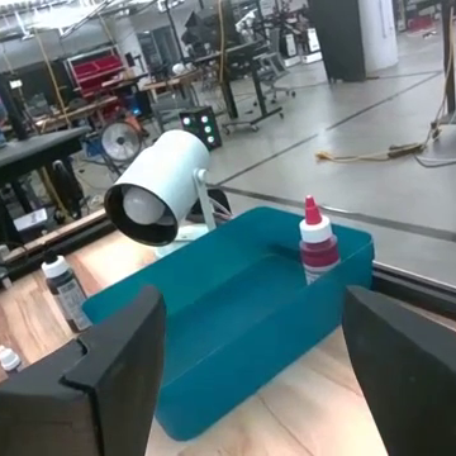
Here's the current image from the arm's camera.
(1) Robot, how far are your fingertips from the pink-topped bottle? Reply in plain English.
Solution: Straight-line range from the fingertips to the pink-topped bottle: 10.9 inches.
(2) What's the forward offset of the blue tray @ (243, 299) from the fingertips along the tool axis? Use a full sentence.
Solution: The approach depth from the fingertips to the blue tray is about 12.5 inches.
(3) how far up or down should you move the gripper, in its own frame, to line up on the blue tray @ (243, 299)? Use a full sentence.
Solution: The TCP, moving up or down in the gripper's frame to center on the blue tray @ (243, 299), needs to go 7.2 inches down.
